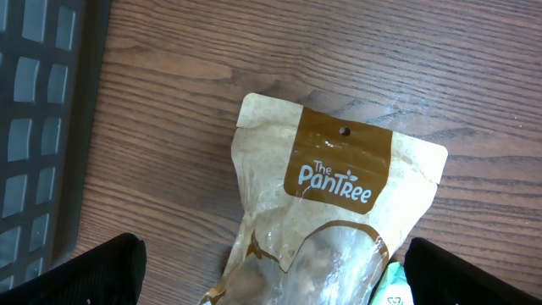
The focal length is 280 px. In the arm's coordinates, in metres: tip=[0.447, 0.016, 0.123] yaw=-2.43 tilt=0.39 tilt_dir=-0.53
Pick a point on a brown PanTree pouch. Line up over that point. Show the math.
Brown PanTree pouch: at (340, 177)
Where the gripper would land: (288, 193)
Offset right in the image ~ 0.034 m
Offset up in the image ~ 0.010 m
Image right, in the arm's axes = (cos(yaw), sin(yaw)) = (cos(-2.43), sin(-2.43)) = (-0.757, -0.653)
Image up, in the arm's axes = (-sin(yaw), cos(yaw)) = (0.653, -0.757)
Move = offset right * image right + offset up * image up = 0.034 * (-0.757, -0.653) + 0.010 * (0.653, -0.757) = (-0.019, -0.030) m
New position = tip + move = (0.447, 0.016) + (-0.019, -0.030) = (0.428, -0.014) m
Distance to move = sqrt((-0.019)**2 + (-0.030)**2) = 0.036 m
Lined up before the move (within 0.02 m)? 0.036 >= 0.02, so no
